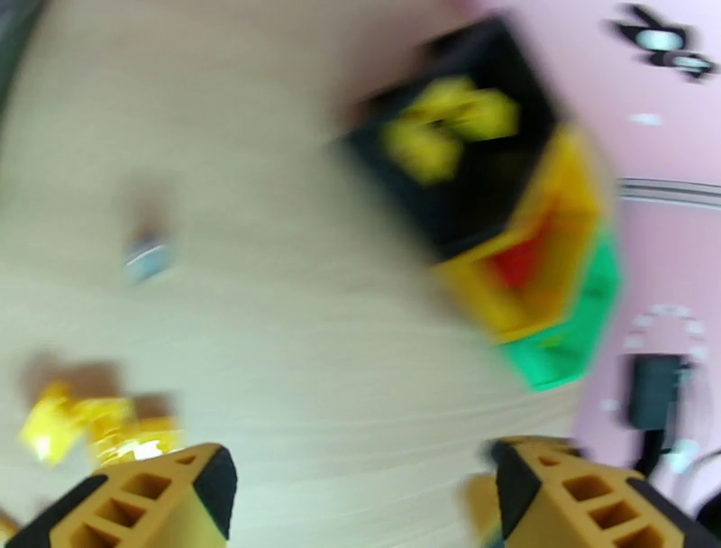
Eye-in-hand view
(1) Determine the distance from the yellow bin @ (576, 180) to the black bin @ (486, 199). Answer in inches. Reply in plain English.
Solution: It's about 5.4 inches.
(2) Ranking the black bin @ (486, 199) and the yellow bin @ (576, 180) by distance from the camera, which comes out farther? Reply in plain English.
Solution: Farther: the yellow bin
(3) how far is the green bin @ (559, 351) from pixel (516, 55) in real life
Answer in inches. Reply in plain English.
Solution: I get 13.0 inches.
(4) Compared to pixel (664, 372), how much farther from the lens is pixel (516, 55), in inches? Reply in plain English.
Solution: Pixel (516, 55) is 4.0 inches farther back.
